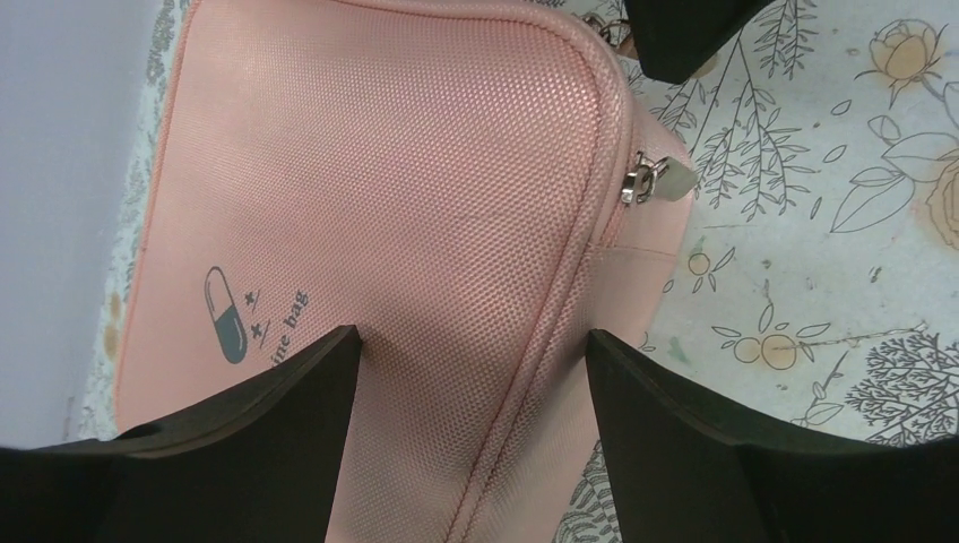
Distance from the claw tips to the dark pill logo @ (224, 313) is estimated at 4.1 inches.
